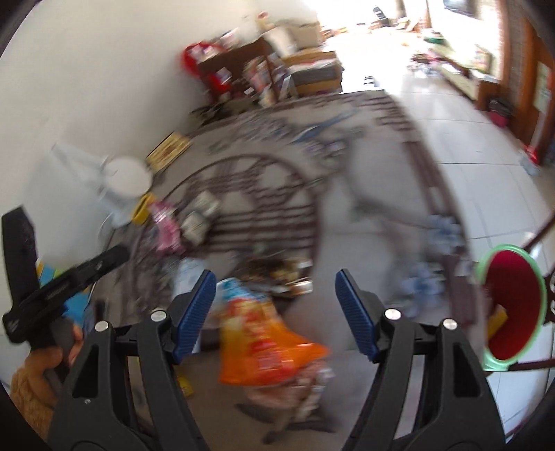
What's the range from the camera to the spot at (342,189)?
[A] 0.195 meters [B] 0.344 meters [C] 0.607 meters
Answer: B
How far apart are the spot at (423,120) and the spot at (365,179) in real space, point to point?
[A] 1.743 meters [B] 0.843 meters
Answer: A
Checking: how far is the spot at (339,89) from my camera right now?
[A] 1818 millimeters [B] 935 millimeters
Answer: A
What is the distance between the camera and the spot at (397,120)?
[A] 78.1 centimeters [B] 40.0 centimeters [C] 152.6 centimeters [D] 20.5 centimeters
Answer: B
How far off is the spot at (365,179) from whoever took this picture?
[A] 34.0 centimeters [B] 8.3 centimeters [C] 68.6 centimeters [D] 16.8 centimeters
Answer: A
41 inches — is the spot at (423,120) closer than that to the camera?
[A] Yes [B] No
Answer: B
